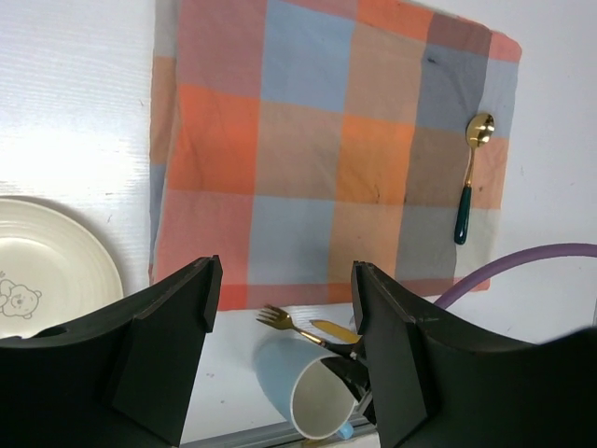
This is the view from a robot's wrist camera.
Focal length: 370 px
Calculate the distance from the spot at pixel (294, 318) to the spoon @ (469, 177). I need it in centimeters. Measured in 3D, the distance from the spot at pixel (294, 318) to the spoon @ (469, 177) is 31.4 cm.
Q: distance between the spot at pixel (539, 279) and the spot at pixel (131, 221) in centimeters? A string stretched from the spot at pixel (539, 279) to the spot at pixel (131, 221) would measure 63.1 cm.
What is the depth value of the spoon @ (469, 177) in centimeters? The depth of the spoon @ (469, 177) is 51.7 cm.
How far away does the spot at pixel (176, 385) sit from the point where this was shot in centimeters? The estimated depth of the spot at pixel (176, 385) from the camera is 11.0 cm.
